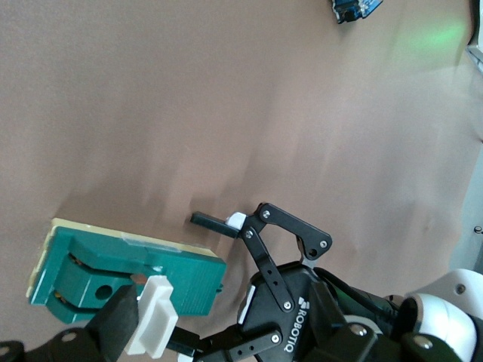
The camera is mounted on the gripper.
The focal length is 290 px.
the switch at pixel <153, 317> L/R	left
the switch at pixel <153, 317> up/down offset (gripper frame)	down by 4 mm
